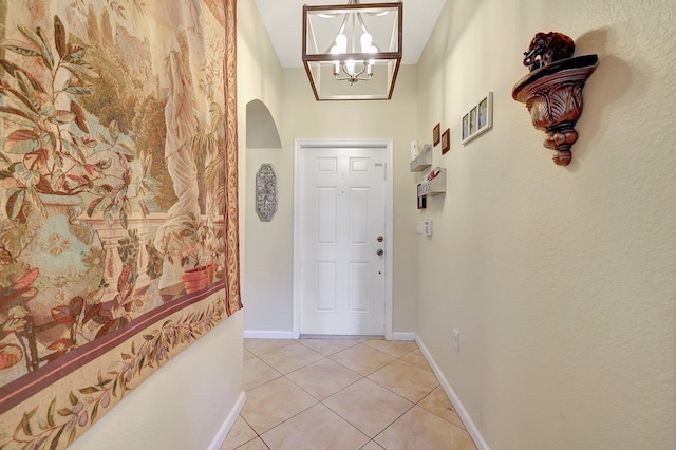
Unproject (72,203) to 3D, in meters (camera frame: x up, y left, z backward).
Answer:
(0.05, 0.63, -0.62)

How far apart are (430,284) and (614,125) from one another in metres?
1.69

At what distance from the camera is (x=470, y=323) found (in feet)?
4.84

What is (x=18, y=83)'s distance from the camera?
0.51 m

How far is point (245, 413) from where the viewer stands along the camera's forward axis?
162 centimetres

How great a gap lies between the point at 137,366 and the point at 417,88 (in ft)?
9.59

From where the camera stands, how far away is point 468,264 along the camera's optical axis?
4.97 feet

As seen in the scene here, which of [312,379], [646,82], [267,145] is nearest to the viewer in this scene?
[646,82]

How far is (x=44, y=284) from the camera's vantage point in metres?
0.56

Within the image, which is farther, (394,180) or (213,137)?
(394,180)

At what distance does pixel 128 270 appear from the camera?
0.77 metres

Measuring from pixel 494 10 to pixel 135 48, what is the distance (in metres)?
1.52

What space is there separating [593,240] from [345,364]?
194 centimetres

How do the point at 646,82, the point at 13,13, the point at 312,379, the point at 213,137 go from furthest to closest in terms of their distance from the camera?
the point at 312,379
the point at 213,137
the point at 646,82
the point at 13,13

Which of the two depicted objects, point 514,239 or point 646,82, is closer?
point 646,82

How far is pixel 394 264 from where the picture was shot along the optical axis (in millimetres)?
2635

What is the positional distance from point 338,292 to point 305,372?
0.84 meters

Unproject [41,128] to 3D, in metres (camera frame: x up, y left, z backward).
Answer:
(0.20, 0.63, -0.55)

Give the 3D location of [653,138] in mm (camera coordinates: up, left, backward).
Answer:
(200, -731, -605)

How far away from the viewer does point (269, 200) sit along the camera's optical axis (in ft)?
8.62

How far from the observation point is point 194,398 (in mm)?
1146

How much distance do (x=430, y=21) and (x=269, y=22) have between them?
1269 mm

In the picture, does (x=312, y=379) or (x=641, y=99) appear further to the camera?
(x=312, y=379)
